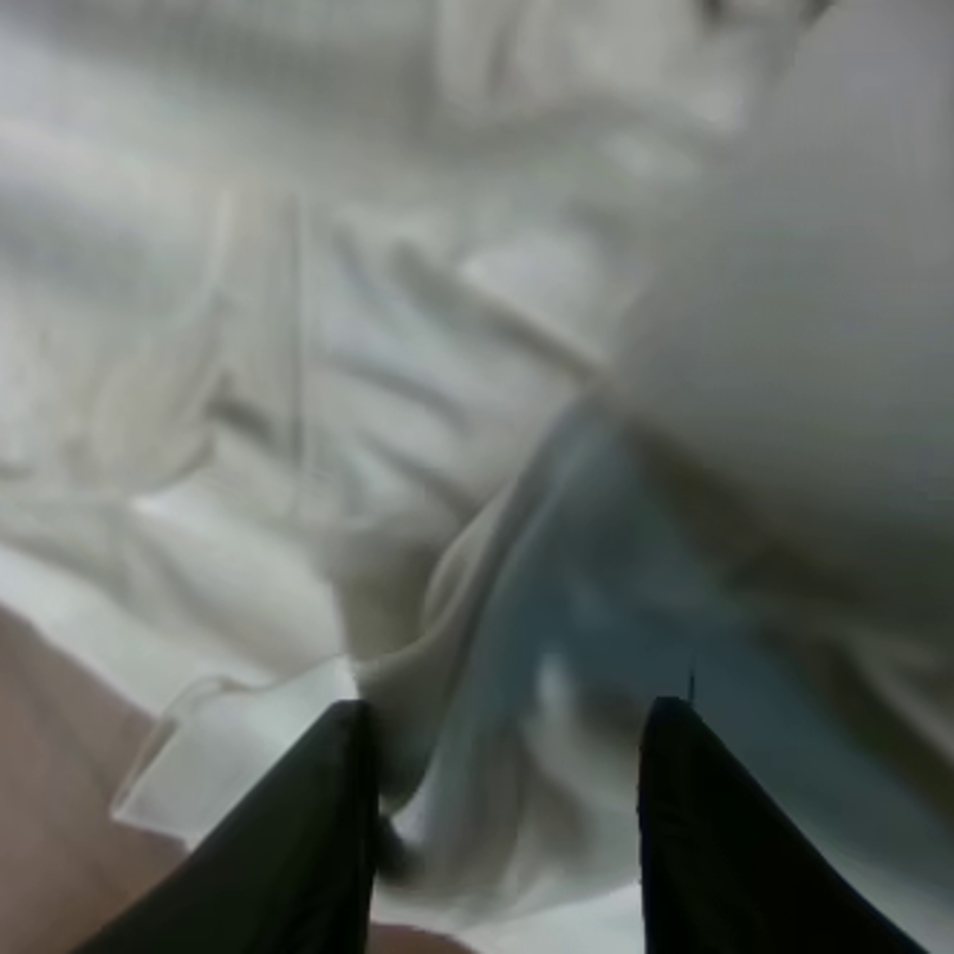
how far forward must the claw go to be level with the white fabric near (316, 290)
About 51mm, forward only.
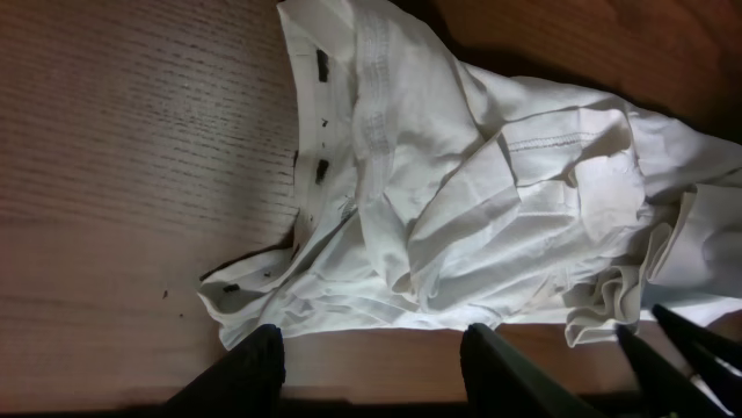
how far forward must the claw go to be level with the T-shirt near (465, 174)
About 100mm, forward only.
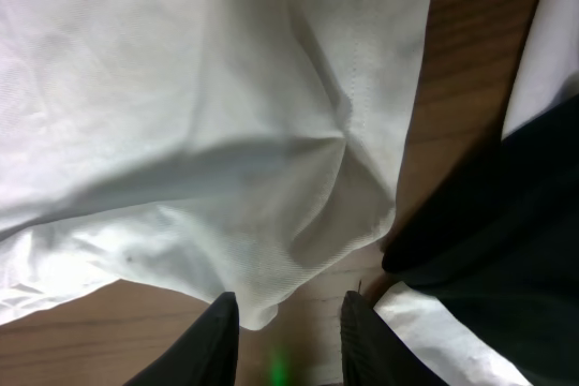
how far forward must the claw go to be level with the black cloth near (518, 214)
About 50mm, forward only.
